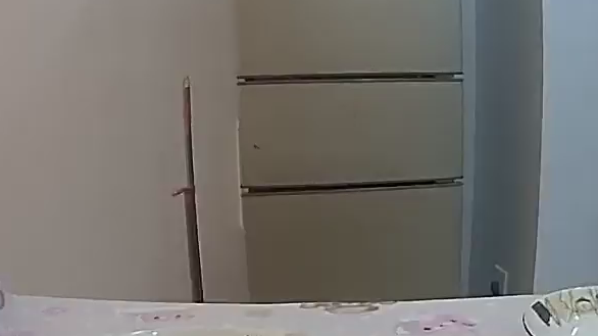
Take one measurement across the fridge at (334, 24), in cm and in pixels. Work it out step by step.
True span ≈ 51.4 cm
Opposite edges: (235, 26), (460, 22)
Span in pixels = sqrt((460 - 235)^2 + (26 - 22)^2) = 225 px
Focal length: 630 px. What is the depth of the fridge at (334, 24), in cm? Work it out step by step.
Depth = focal length * true span / span in pixels = 630 * 51.4 / 225 = 143.9 cm
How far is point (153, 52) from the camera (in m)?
1.784
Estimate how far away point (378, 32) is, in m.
1.381
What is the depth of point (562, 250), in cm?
161.2
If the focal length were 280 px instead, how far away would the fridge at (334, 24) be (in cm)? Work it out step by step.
Depth = focal length * true span / span in pixels = 280 * 51.4 / 225 = 64.0 cm
